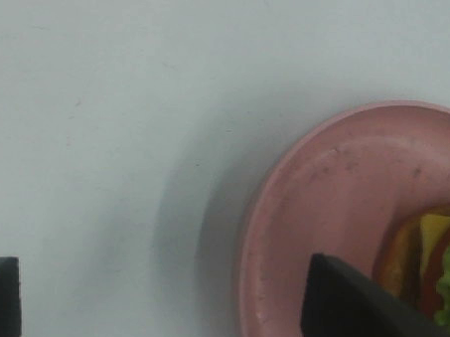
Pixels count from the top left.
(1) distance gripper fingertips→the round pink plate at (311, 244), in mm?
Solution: 174
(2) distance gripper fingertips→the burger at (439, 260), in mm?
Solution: 171
